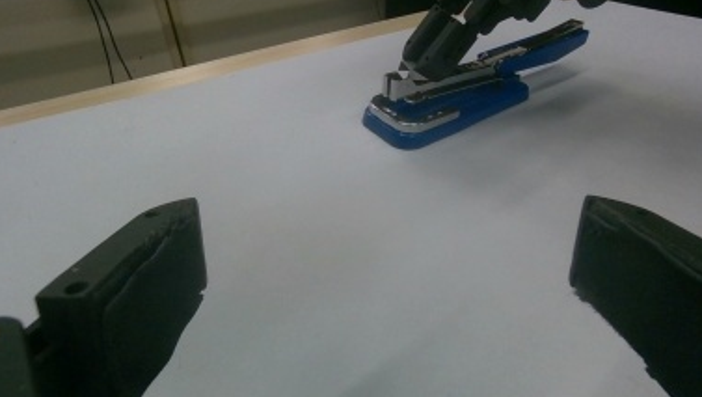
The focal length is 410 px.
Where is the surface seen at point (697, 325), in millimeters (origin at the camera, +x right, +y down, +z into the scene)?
(55, 20, 65)

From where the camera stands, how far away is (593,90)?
33.3 centimetres

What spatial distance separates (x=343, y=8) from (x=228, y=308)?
1.663 m

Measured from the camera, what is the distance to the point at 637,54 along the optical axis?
1.282 feet

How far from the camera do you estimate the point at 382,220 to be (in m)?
0.219

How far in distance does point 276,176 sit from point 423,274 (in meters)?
0.112

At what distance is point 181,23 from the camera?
1.311m

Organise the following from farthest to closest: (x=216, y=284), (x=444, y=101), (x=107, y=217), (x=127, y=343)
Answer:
(x=444, y=101) > (x=107, y=217) > (x=216, y=284) > (x=127, y=343)

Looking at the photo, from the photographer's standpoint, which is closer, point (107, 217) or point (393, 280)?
point (393, 280)

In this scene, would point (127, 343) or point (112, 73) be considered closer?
point (127, 343)

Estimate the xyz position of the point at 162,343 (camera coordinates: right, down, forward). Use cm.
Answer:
(-3.5, 2.7, 7.6)

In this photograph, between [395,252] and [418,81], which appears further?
[418,81]

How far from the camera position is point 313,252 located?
202mm

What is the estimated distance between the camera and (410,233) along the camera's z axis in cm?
21.1

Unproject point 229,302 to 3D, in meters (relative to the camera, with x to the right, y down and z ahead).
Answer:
(-0.054, 0.046, 0.180)

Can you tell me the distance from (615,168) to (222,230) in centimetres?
23.8

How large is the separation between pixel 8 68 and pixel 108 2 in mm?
322

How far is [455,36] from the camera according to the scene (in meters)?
0.252

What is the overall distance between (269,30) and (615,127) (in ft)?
4.691

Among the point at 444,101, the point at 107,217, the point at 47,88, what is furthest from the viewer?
the point at 47,88

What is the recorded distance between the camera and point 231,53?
146.3 cm

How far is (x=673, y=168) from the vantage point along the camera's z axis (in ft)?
0.818

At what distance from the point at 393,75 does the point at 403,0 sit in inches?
52.00
